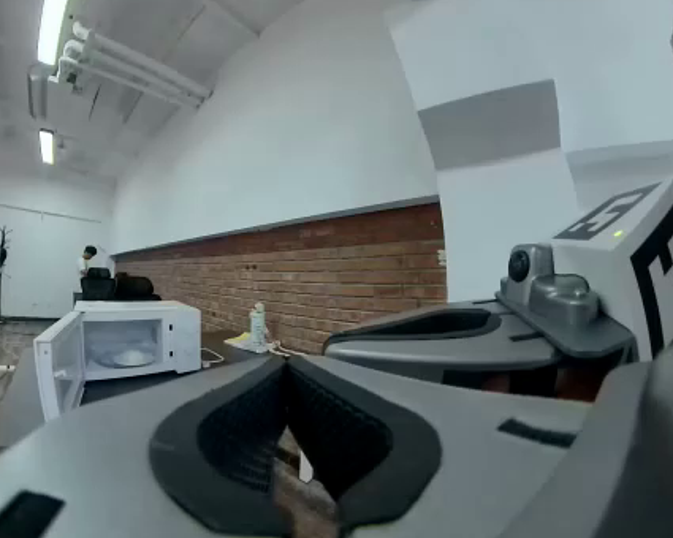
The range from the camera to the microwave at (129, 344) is 0.80 meters.
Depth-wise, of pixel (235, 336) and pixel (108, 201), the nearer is pixel (235, 336).
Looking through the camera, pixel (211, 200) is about 1.51 meters away.
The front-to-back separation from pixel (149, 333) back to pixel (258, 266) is 0.57 meters.
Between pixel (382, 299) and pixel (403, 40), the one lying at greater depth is pixel (382, 299).
